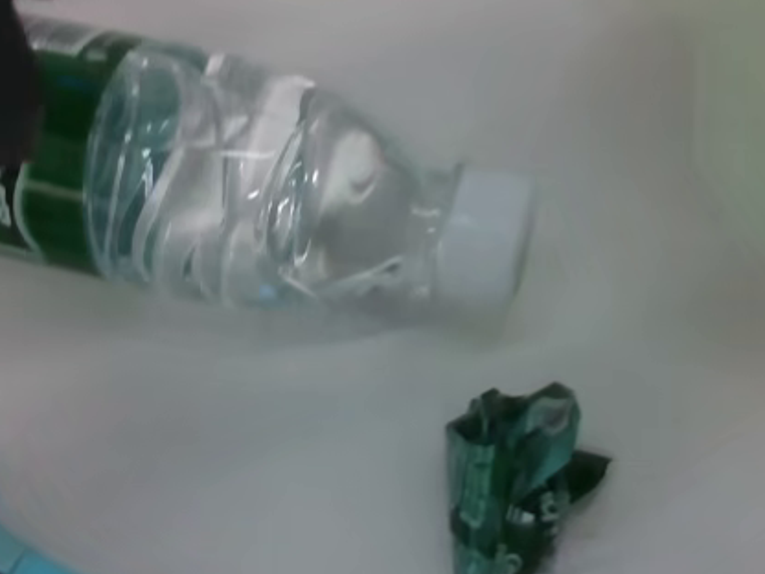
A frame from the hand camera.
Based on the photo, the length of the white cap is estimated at 0.03 m.
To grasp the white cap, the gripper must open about 0.02 m.
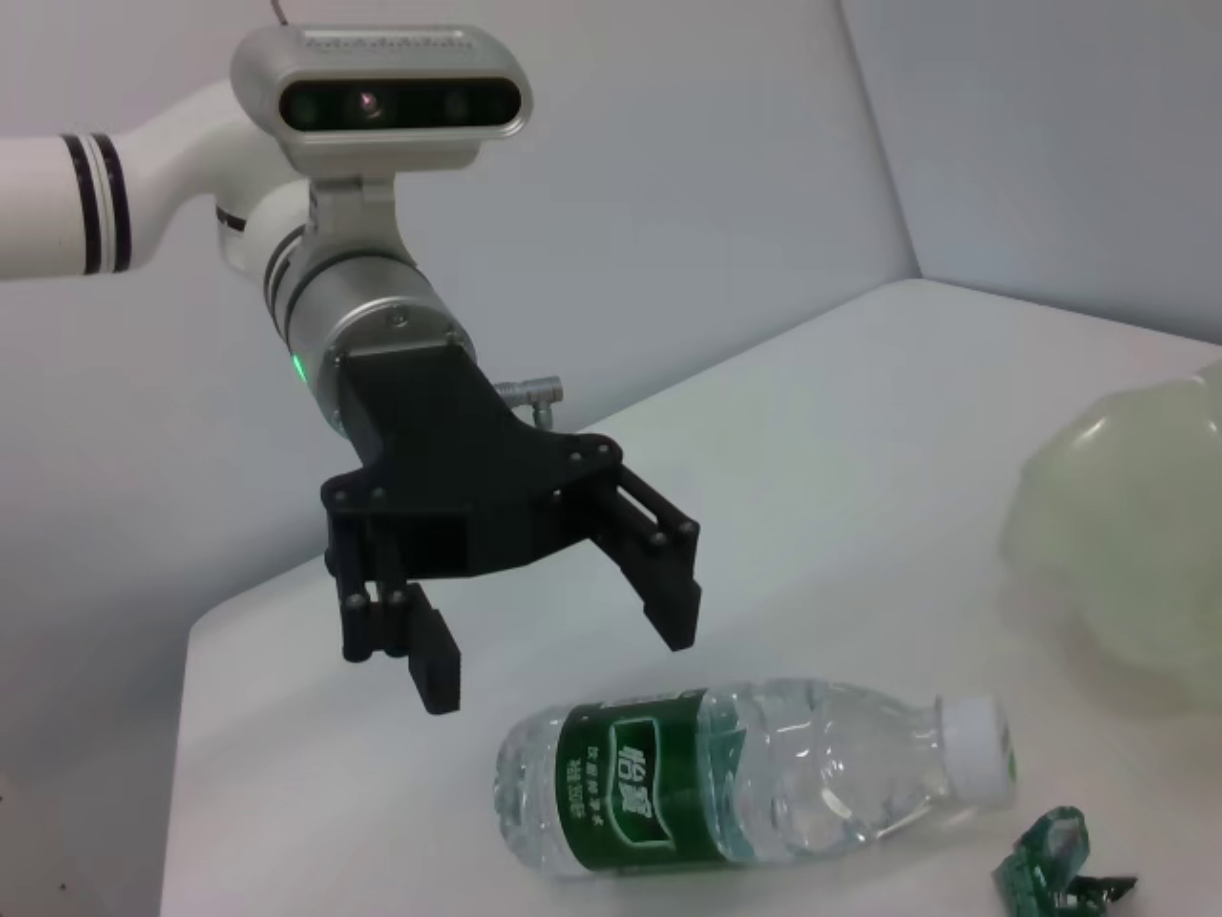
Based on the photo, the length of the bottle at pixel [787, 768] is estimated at 0.18 m.
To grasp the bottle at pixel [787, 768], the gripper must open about 0.06 m.
